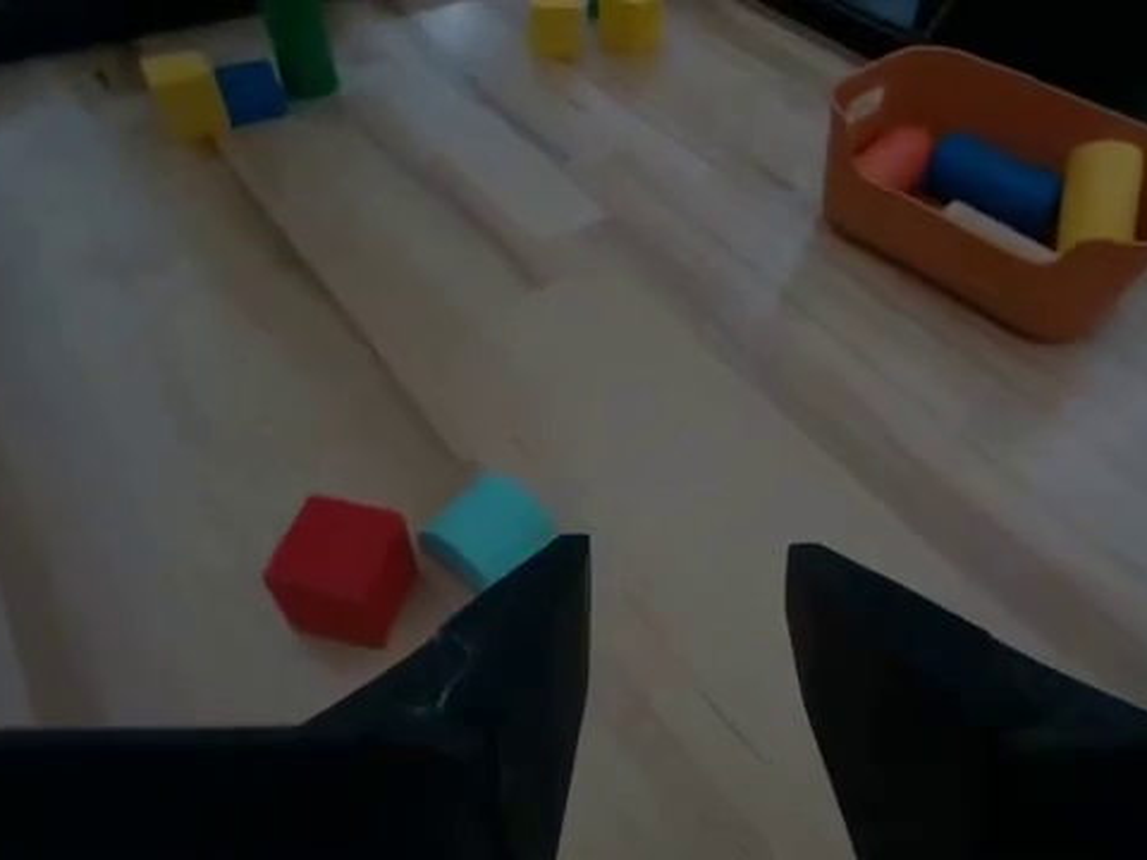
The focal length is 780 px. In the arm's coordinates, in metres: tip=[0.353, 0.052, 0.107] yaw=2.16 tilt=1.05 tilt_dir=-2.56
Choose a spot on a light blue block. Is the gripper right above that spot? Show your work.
Light blue block: pixel (491, 529)
Spot straight below the gripper: (655, 807)
Error right in the picture ≈ -0.050 m
Error up in the picture ≈ 0.074 m
Picture right, in the arm's axes = (cos(yaw), sin(yaw)) = (cos(2.16), sin(2.16)) = (-0.556, 0.831)
Picture up, in the arm's axes = (-sin(yaw), cos(yaw)) = (-0.831, -0.556)
Move = error right × picture right + error up × picture up = -0.050 × (-0.556, 0.831) + 0.074 × (-0.831, -0.556) = (-0.034, -0.083) m
Target = tip + move = (0.353, 0.052) + (-0.034, -0.083) = (0.319, -0.031) m
Length of the move = √((-0.034)² + (-0.083)²) = 0.090 m
Lined up (within 0.02 m)? 0.090 ≥ 0.02, so no
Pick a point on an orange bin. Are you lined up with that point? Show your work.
Orange bin: pixel (933, 87)
Spot straight below the gripper: (655, 807)
Error right in the picture ≈ 0.145 m
Error up in the picture ≈ 0.328 m
Picture right, in the arm's axes = (cos(yaw), sin(yaw)) = (cos(2.16), sin(2.16)) = (-0.556, 0.831)
Picture up, in the arm's axes = (-sin(yaw), cos(yaw)) = (-0.831, -0.556)
Move = error right × picture right + error up × picture up = 0.145 × (-0.556, 0.831) + 0.328 × (-0.831, -0.556) = (-0.353, -0.062) m
Target = tip + move = (0.353, 0.052) + (-0.353, -0.062) = (0.000, -0.010) m
Length of the move = √((-0.353)² + (-0.062)²) = 0.358 m
Lined up (within 0.02 m)? 0.358 ≥ 0.02, so no
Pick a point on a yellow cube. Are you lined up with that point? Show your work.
Yellow cube: pixel (178, 72)
Spot straight below the gripper: (655, 807)
Error right in the picture ≈ -0.236 m
Error up in the picture ≈ 0.332 m
Picture right, in the arm's axes = (cos(yaw), sin(yaw)) = (cos(2.16), sin(2.16)) = (-0.556, 0.831)
Picture up, in the arm's axes = (-sin(yaw), cos(yaw)) = (-0.831, -0.556)
Move = error right × picture right + error up × picture up = -0.236 × (-0.556, 0.831) + 0.332 × (-0.831, -0.556) = (-0.145, -0.381) m
Target = tip + move = (0.353, 0.052) + (-0.145, -0.381) = (0.208, -0.329) m
Length of the move = √((-0.145)² + (-0.381)²) = 0.408 m
Lined up (within 0.02 m)? 0.408 ≥ 0.02, so no
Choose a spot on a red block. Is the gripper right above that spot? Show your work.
Red block: pixel (342, 560)
Spot straight below the gripper: (655, 807)
Error right in the picture ≈ -0.087 m
Error up in the picture ≈ 0.055 m
Picture right, in the arm's axes = (cos(yaw), sin(yaw)) = (cos(2.16), sin(2.16)) = (-0.556, 0.831)
Picture up, in the arm's axes = (-sin(yaw), cos(yaw)) = (-0.831, -0.556)
Move = error right × picture right + error up × picture up = -0.087 × (-0.556, 0.831) + 0.055 × (-0.831, -0.556) = (0.003, -0.103) m
Target = tip + move = (0.353, 0.052) + (0.003, -0.103) = (0.356, -0.051) m
Length of the move = √(0.003² + (-0.103)²) = 0.103 m
Lined up (within 0.02 m)? 0.103 ≥ 0.02, so no
